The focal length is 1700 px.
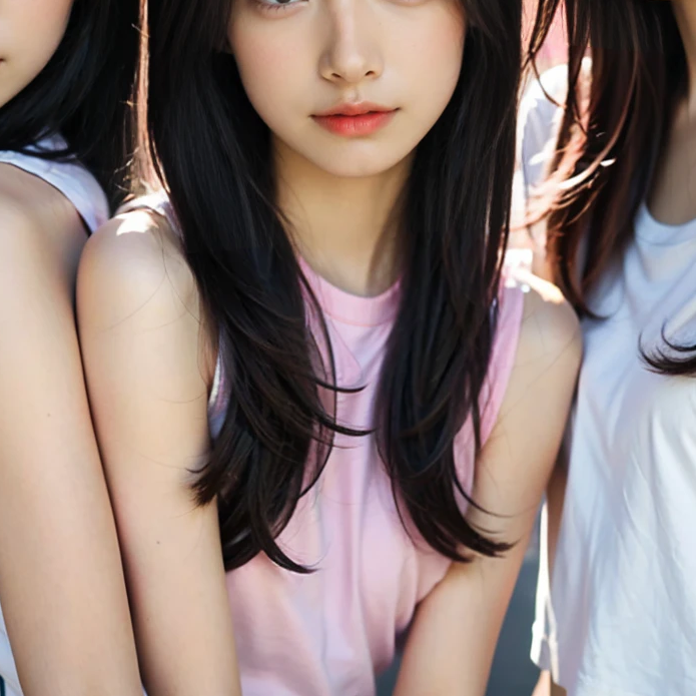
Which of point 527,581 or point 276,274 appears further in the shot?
point 527,581

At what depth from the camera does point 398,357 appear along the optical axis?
70.9 inches

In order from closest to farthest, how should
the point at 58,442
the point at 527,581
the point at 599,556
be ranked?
the point at 58,442 < the point at 599,556 < the point at 527,581

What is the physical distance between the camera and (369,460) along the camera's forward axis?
5.94 feet

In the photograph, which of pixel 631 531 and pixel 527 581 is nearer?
pixel 631 531

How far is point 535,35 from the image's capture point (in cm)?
208

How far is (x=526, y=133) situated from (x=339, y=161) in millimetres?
645

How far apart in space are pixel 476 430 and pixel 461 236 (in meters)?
0.21

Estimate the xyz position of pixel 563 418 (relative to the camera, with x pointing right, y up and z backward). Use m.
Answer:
(0.23, -0.08, -1.85)

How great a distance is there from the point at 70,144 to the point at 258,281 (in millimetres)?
297

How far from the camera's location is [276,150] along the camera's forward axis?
185 centimetres

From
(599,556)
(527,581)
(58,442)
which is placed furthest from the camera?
(527,581)

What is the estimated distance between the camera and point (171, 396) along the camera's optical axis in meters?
1.62

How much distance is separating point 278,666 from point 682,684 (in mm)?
413

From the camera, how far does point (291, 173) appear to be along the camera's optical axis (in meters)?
1.84

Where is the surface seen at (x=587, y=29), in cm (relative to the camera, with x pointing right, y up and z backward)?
(29, 39, -207)

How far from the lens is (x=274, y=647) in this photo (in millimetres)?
1795

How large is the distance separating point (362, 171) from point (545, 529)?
0.54 m

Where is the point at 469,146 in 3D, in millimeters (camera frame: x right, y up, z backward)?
(132, 219, -1841)

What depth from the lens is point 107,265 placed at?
1588 mm

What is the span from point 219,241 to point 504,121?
0.37 m

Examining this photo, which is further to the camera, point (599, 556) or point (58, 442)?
point (599, 556)

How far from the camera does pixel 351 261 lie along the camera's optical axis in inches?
73.2
